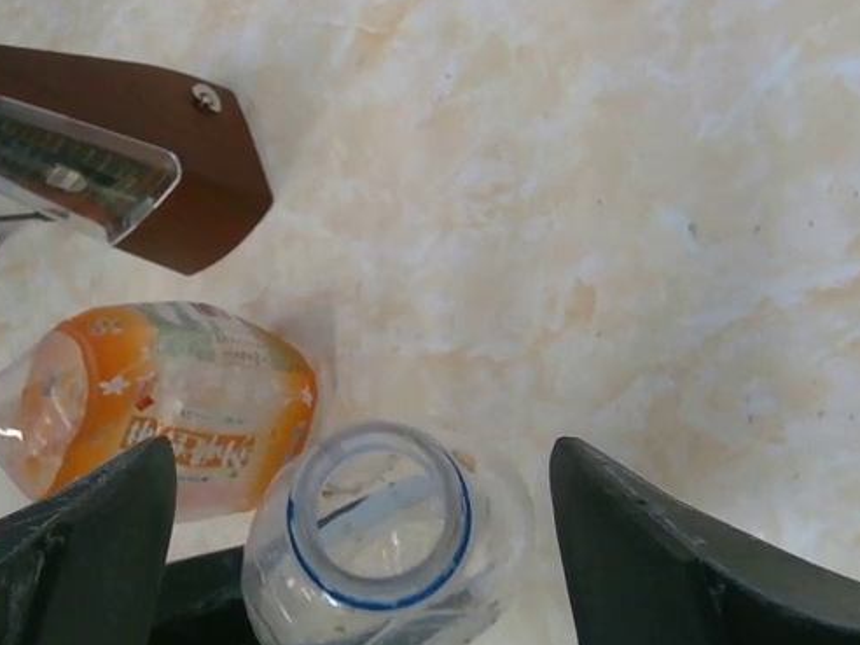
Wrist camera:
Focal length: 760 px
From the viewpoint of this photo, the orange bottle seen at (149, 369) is 34.8 cm away.
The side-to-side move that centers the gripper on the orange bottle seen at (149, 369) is 10.3 cm to the left.
